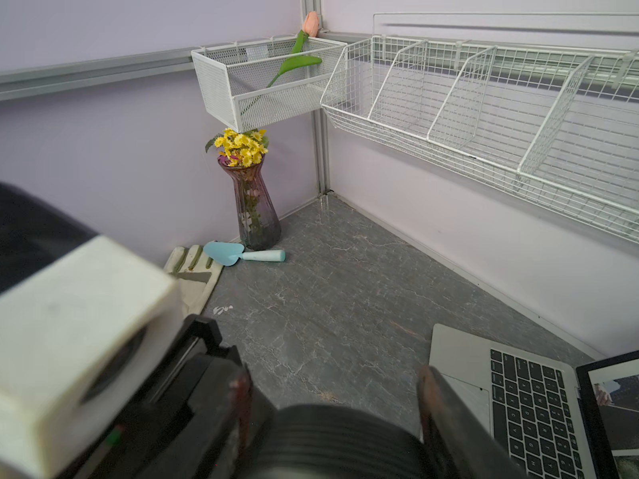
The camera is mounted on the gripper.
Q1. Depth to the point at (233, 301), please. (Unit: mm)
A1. 569

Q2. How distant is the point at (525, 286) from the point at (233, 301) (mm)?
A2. 574

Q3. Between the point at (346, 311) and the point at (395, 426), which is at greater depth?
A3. point at (346, 311)

